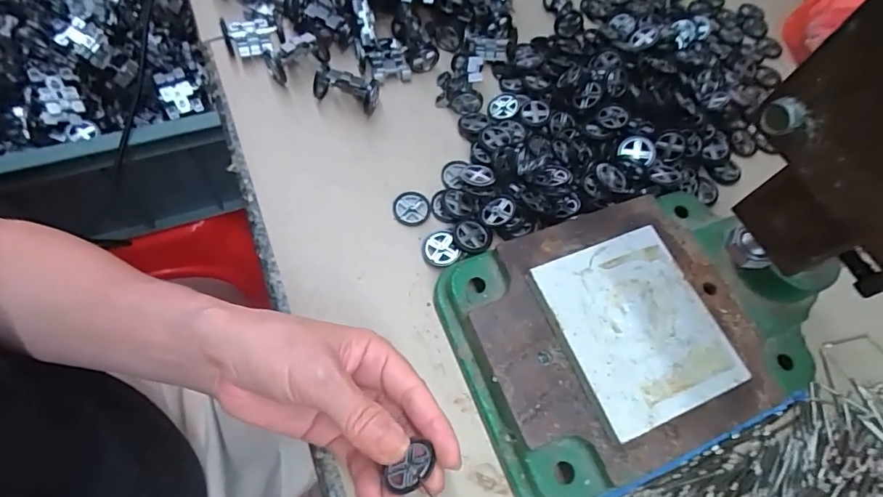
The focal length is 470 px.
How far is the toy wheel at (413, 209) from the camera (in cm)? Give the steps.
Opposite edges: (392, 209), (430, 209)
Actual size: about 2.9 cm
Apparent size = 430 - 392 = 38 px
Depth = focal length * actual size / apparent size = 470 * 2.9 / 38 = 35.9 cm
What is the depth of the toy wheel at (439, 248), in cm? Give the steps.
Opposite edges: (423, 257), (454, 241)
Actual size: about 2.5 cm
Apparent size = sqrt((454 - 423)^2 + (257 - 241)^2) = 35 px
Depth = focal length * actual size / apparent size = 470 * 2.5 / 35 = 33.6 cm
